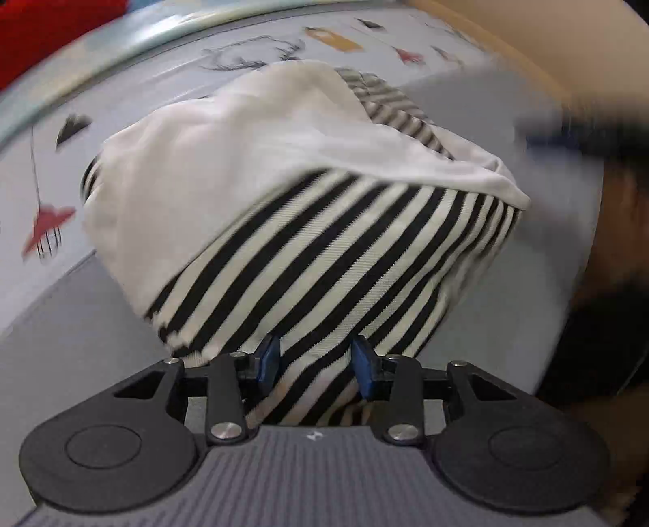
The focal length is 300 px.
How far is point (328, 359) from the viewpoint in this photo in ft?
0.462

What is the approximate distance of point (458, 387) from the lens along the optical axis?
79 mm

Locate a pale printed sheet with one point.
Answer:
[162,69]

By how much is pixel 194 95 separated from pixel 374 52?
1.135ft

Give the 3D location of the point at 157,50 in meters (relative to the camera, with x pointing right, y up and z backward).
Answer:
(-0.309, 0.428, -0.401)

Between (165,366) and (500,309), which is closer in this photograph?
(165,366)

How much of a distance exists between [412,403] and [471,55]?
849 mm

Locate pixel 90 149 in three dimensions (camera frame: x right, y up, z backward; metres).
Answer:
(-0.299, 0.163, -0.291)

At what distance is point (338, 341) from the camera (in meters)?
0.143

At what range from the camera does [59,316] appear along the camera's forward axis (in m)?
0.197

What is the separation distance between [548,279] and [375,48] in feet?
1.687

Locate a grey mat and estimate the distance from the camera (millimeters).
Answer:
(81, 345), 191 millimeters

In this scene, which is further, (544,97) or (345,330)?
(544,97)

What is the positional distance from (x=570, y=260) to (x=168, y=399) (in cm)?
46.9

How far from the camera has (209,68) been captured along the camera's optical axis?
0.382 metres

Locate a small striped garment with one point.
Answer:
(325, 259)

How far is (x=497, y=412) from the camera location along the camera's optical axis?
62 millimetres

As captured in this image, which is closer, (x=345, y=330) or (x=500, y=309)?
(x=345, y=330)

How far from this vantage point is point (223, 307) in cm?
14.1

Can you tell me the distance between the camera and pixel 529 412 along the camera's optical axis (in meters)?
0.059
